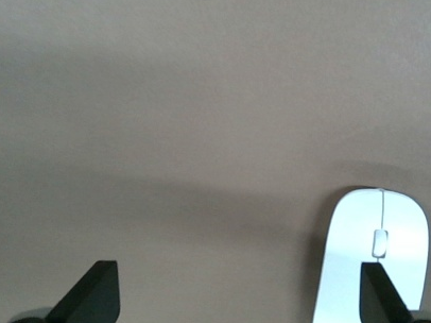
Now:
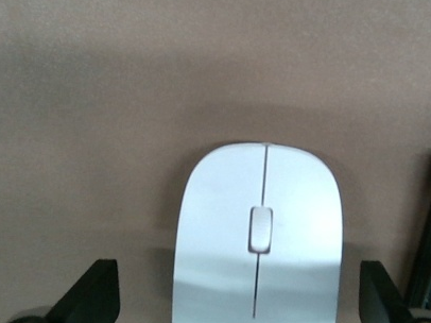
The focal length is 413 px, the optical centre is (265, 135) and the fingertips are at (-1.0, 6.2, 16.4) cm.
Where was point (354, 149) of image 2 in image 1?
out of view
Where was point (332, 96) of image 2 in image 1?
[421, 160]
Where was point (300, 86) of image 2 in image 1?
[403, 154]
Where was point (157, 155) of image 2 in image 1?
[311, 192]
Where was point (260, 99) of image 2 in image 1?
[376, 160]
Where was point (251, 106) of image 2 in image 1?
[369, 164]
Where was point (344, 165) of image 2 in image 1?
[427, 205]
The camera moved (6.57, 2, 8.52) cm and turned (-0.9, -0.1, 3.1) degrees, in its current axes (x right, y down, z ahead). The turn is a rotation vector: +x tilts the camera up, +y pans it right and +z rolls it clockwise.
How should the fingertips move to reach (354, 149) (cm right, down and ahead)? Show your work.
Same point in image 1: out of view, so can't triangulate
Depth: about 14.8 cm
Right of the camera = (x - centre x) * depth / focal length = (354 - 265) * 14.8 / 413 = 3.2 cm
Down from the camera = (y - centre y) * depth / focal length = (149 - 135) * 14.8 / 413 = 0.5 cm
Offset = (right, down, depth) - fingertips = (3.2, 0.5, 14.8) - (-1.0, 6.2, 16.4) = (4.2, -5.7, -1.6) cm
Between the fingers? no
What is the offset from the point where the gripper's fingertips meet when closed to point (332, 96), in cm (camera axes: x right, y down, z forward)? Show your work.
Same point in image 1: (421, 160)
Lens distortion: small
With the camera's turn undone = (421, 160) rotated by (0.9, 0.1, -3.1) degrees = (423, 145)
Shift in x = 423 - 332 = 91 px
Pixels from centre = 423 - 265 = 158 px
Depth = (focal length * move right - pixels from centre * move ahead) / shift = (413 * 6.57 - 158 * 8.52) / 91 = (2713.41 - 1346.16) / 91 = 1367.25 / 91 = 15.0 cm
Right of the camera = (x - centre x) * depth / focal length = (332 - 265) * 15.0 / 413 = 2.4 cm
Down from the camera = (y - centre y) * depth / focal length = (96 - 135) * 15.0 / 413 = -1.4 cm
Offset = (right, down, depth) - fingertips = (2.4, -1.4, 15.0) - (-1.0, 6.2, 16.4) = (3.4, -7.6, -1.4) cm
Between the fingers? no
